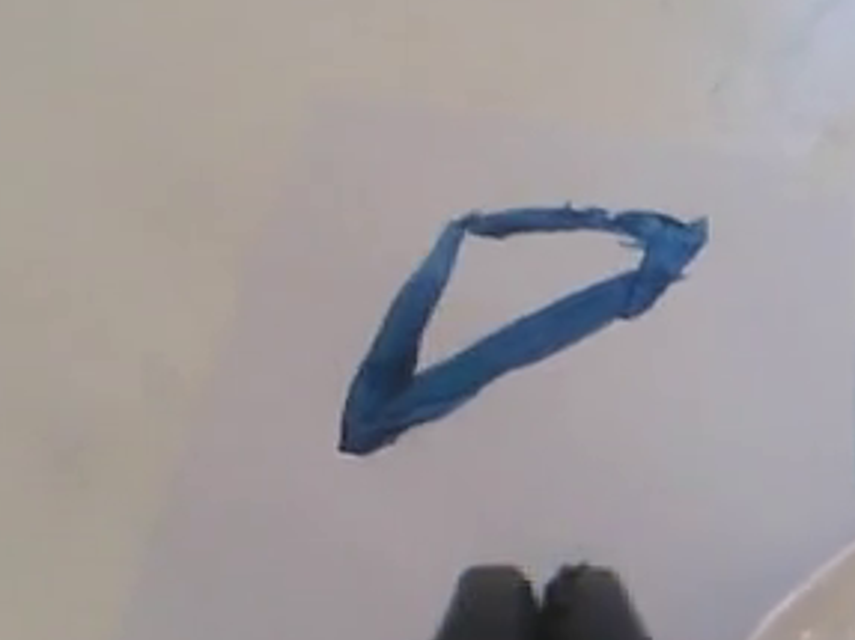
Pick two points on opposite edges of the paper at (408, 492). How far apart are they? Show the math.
Real size ~ 17.8 cm
Endpoints: (205, 419), (757, 618)
Size in pixels = sqrt((757 - 205)**2 + (618 - 419)**2) = 587 px
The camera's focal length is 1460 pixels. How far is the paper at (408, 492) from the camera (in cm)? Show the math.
Distance from the camera = focal length * real size / size in pixels = 1460 * 17.8 / 587 = 44.3 cm
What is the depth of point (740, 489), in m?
0.44
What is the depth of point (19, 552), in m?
0.43
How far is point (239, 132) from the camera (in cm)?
54.5
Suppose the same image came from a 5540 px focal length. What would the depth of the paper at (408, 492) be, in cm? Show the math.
Distance from the camera = focal length * real size / size in pixels = 5540 * 17.8 / 587 = 168.0 cm
